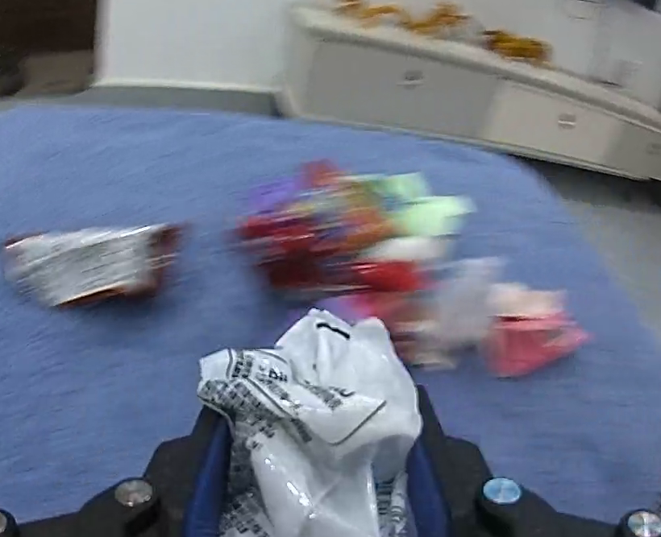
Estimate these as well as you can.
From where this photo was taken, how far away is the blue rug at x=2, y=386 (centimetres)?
About 20.0 centimetres
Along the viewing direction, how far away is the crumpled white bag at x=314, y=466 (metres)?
About 0.102 metres
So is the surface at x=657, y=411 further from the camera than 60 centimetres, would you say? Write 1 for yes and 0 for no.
0
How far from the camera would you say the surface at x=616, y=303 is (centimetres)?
About 36.8 centimetres
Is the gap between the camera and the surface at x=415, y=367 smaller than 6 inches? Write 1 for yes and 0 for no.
0
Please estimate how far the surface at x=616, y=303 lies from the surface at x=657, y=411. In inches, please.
About 4.5 inches
